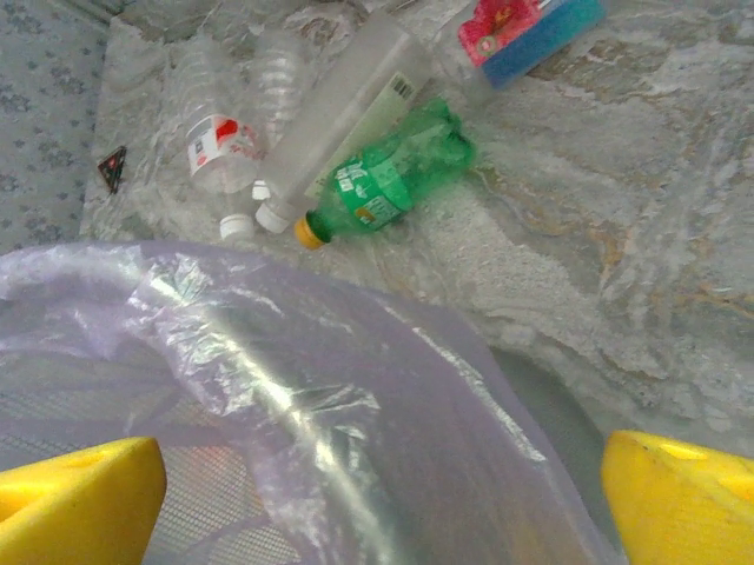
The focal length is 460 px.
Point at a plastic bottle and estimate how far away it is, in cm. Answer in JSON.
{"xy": [370, 88], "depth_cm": 36.0}
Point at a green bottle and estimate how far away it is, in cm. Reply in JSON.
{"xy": [381, 183], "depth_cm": 34.0}
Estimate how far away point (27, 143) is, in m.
0.661
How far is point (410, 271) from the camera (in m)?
0.383
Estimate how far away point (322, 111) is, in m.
0.381
